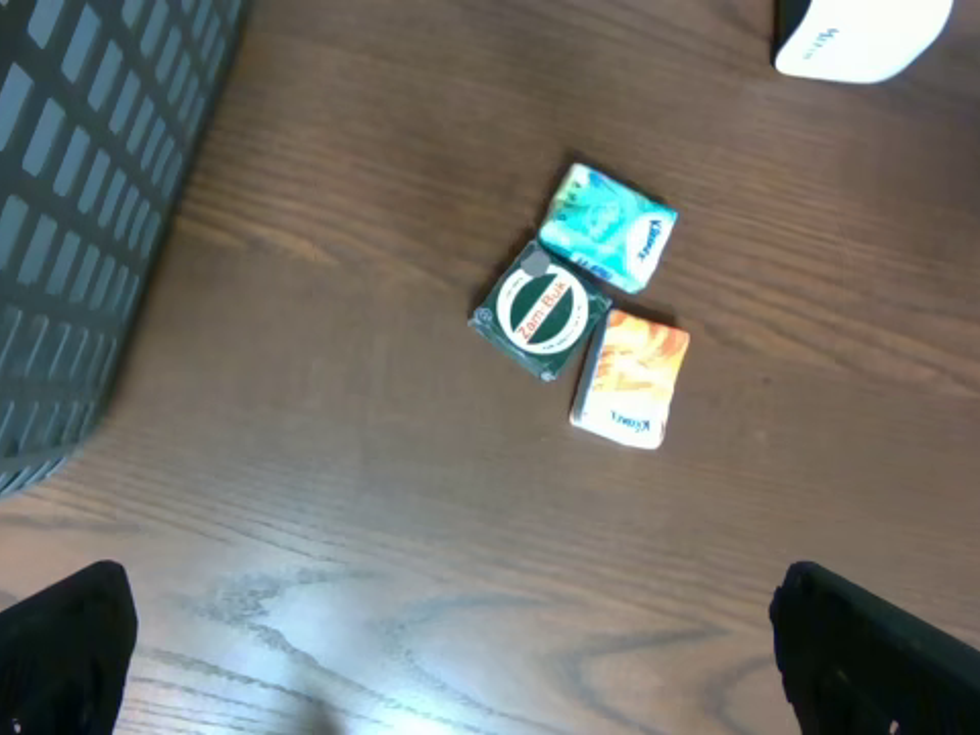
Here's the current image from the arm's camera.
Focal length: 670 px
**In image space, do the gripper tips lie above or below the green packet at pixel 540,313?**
below

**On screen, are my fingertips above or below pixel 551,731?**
above

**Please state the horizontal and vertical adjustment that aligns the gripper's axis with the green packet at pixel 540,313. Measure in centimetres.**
right by 5.5 centimetres, then down by 7.4 centimetres

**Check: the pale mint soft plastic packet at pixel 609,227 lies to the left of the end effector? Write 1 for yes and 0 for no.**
0

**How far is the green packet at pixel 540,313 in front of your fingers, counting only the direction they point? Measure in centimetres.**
30.4 centimetres

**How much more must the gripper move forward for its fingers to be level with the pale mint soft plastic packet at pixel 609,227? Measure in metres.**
0.327 metres

